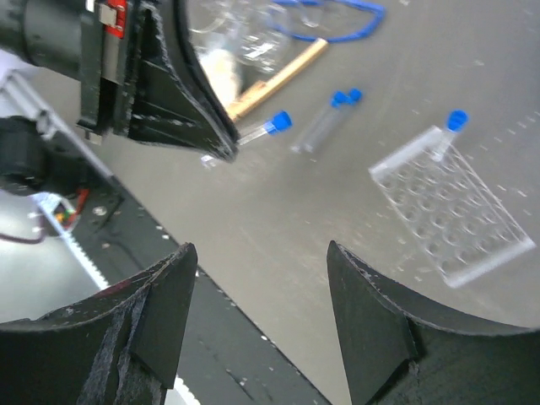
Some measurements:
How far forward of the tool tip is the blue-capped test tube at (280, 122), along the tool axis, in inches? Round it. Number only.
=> 4
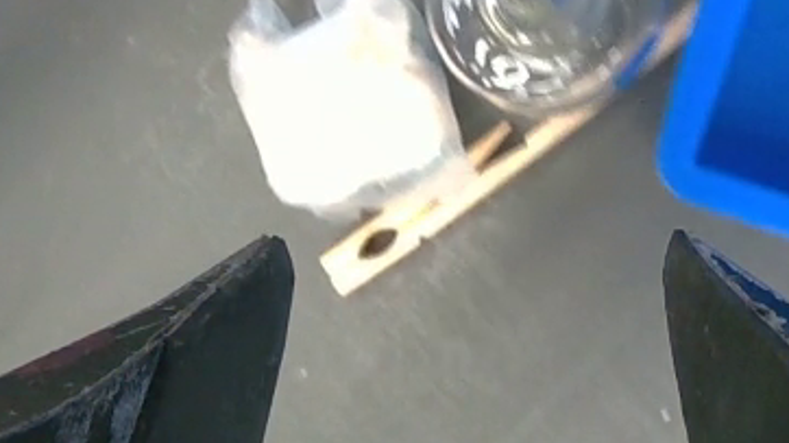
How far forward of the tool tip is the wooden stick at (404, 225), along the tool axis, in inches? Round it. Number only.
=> 4
